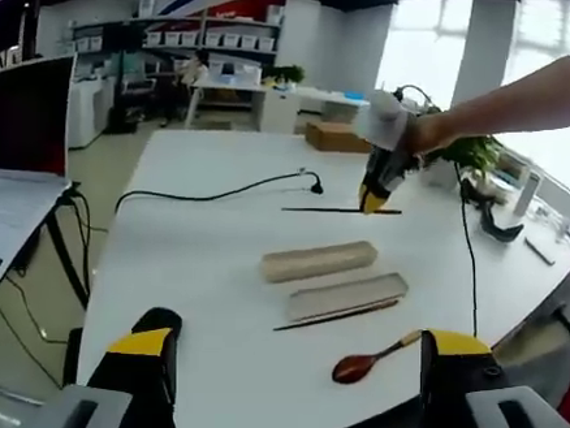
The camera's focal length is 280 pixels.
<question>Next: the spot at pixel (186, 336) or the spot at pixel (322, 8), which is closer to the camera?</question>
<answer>the spot at pixel (186, 336)</answer>
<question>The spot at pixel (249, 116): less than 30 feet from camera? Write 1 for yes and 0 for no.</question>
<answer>1</answer>
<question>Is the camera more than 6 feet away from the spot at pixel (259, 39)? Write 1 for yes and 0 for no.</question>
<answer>1</answer>
